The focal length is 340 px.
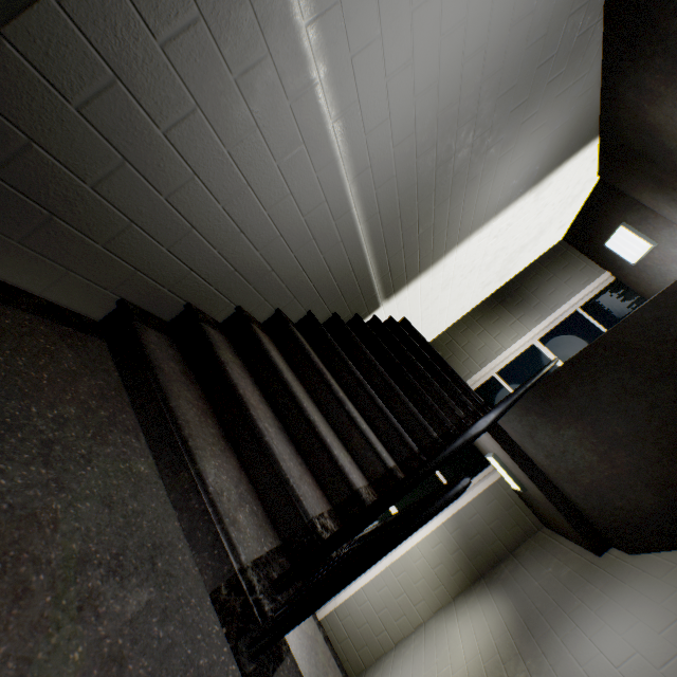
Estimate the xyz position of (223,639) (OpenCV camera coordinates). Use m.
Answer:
(-0.37, 0.97, 1.09)

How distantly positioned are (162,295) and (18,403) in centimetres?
89

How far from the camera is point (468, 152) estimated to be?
2.46 metres

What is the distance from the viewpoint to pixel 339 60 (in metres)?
1.44

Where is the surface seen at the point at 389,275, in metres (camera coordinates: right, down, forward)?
(0.48, -0.59, 3.16)

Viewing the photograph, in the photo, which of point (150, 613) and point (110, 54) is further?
point (110, 54)

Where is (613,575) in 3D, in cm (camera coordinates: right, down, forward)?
(228, 197, 281)

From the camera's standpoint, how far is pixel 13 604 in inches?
27.9

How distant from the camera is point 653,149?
3.10m

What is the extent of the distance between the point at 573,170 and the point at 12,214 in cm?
496

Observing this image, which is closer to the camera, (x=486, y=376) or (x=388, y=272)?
(x=388, y=272)

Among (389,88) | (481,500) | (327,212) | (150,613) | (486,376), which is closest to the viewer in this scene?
(150,613)

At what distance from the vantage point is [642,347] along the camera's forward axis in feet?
7.46

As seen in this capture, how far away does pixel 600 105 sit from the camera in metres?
3.08

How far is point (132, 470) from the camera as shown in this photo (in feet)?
4.06

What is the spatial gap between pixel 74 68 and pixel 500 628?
4837mm

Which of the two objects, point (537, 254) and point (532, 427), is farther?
point (537, 254)

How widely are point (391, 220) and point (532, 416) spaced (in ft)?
7.35

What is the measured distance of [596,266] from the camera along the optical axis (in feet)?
18.4

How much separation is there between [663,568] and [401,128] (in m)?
3.59

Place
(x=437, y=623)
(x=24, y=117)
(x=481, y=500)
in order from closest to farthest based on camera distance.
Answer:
(x=24, y=117) < (x=437, y=623) < (x=481, y=500)

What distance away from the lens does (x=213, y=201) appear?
1578 millimetres

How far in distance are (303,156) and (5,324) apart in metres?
1.40
